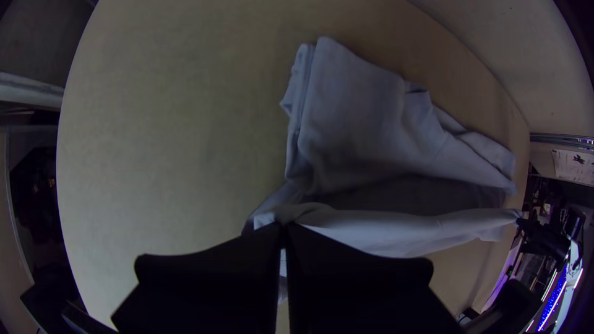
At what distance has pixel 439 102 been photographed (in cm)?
24.0

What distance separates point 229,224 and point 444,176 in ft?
0.92

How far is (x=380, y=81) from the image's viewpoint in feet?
0.61

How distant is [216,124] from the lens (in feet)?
0.62

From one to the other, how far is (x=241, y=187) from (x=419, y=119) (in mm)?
212

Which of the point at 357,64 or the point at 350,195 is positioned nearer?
the point at 357,64

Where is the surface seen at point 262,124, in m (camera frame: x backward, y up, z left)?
(-0.196, 0.043, 0.020)

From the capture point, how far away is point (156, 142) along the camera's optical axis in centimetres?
18.0

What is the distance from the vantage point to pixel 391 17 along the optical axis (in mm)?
211

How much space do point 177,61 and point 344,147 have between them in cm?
18.6

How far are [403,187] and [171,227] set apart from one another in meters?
0.26

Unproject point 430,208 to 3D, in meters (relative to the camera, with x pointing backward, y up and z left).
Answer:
(-0.225, -0.050, -0.190)

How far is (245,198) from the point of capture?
0.20 m

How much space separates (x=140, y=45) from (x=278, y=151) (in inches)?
7.62

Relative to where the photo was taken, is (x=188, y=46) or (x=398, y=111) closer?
(x=188, y=46)

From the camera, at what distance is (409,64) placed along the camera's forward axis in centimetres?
22.3

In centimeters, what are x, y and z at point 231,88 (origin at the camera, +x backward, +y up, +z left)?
(-18.7, 7.7, 4.9)

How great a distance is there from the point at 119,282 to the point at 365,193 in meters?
0.32

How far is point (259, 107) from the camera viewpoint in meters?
0.19

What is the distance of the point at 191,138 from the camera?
0.610 feet
